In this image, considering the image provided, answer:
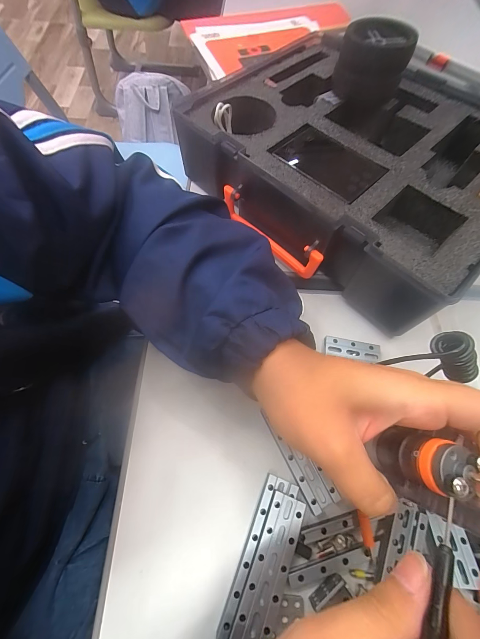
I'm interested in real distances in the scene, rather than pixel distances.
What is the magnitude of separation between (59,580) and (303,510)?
29.3 cm

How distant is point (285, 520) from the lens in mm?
192

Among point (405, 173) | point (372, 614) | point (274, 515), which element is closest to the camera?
point (372, 614)

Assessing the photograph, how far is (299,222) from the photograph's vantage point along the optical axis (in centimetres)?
23.8

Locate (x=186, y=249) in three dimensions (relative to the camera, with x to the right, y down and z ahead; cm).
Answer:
(-3.8, -5.0, 19.7)

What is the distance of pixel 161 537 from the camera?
7.62 inches

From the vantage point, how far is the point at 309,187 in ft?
0.765

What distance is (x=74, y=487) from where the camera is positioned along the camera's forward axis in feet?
1.055

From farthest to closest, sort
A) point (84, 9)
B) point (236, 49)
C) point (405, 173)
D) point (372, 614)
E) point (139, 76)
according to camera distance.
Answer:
point (84, 9) → point (139, 76) → point (236, 49) → point (405, 173) → point (372, 614)

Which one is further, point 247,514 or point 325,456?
point 247,514

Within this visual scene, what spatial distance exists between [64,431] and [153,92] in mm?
991

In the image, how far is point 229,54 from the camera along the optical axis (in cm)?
45.9

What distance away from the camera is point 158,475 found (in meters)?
0.208

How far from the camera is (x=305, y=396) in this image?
0.140 m

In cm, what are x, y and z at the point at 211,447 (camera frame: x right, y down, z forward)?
(-2.2, 10.0, 21.8)

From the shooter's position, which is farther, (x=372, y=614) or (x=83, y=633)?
(x=83, y=633)

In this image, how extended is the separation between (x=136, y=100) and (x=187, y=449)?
1.055 metres

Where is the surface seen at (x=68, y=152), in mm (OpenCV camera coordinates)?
(-119, -116, 193)

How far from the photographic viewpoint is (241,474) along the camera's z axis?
0.209m

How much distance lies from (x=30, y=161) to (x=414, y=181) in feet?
0.927

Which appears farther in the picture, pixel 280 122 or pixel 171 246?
pixel 280 122

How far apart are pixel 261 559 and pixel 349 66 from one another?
434 mm

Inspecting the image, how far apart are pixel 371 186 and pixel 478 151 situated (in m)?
0.113
